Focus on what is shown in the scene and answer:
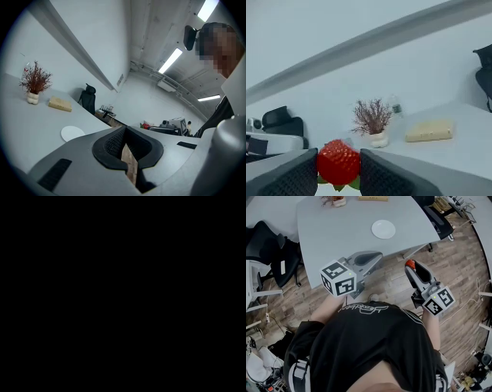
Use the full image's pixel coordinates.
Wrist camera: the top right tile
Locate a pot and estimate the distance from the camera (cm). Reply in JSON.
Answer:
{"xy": [379, 140], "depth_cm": 76.2}

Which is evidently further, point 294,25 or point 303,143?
point 294,25

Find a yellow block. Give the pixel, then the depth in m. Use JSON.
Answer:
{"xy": [428, 130], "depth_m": 0.684}

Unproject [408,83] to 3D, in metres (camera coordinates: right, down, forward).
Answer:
(0.318, -0.112, 1.173)

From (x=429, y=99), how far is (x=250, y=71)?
1.839m

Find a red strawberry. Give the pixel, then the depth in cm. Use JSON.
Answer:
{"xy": [338, 163], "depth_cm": 10.3}

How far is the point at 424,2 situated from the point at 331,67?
92.9cm

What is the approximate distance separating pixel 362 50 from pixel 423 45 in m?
0.504

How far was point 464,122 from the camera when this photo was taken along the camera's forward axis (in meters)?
0.697

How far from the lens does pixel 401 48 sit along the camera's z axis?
1.141 meters

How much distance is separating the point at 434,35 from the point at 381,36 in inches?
16.89

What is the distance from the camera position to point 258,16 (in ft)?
3.829

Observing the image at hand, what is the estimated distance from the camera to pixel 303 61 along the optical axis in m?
1.169

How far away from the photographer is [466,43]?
3.454 feet

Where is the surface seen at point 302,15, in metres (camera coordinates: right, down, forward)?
(-0.577, -0.745, 1.084)

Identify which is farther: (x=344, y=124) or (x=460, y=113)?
(x=344, y=124)

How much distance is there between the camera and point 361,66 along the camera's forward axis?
1.212m

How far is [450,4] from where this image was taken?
959mm

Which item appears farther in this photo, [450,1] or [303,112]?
[303,112]

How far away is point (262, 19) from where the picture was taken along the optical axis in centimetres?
116.1
